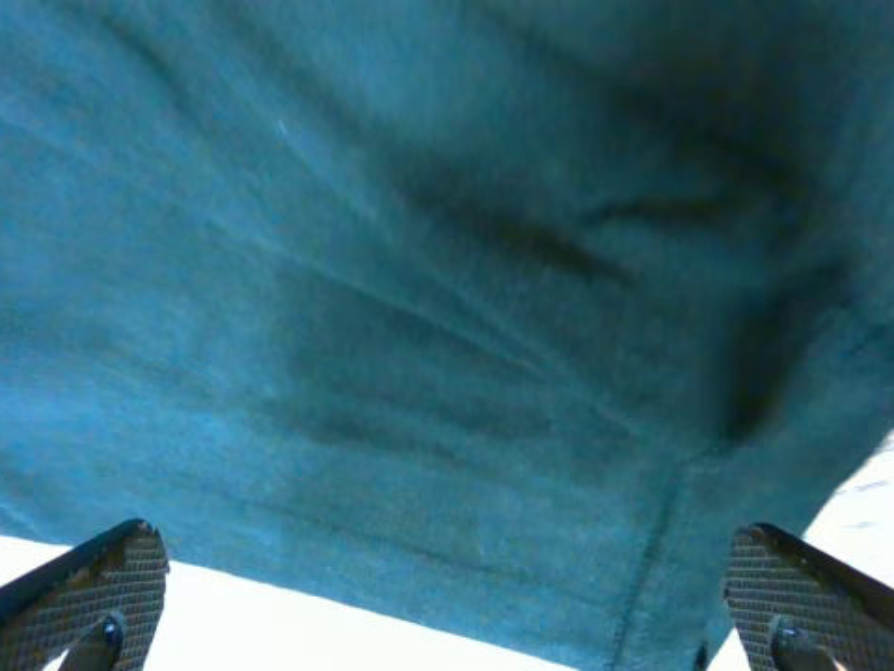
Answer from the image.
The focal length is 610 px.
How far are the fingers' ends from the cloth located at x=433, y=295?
Close to 0.059 metres.
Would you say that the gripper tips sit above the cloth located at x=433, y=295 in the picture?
No.
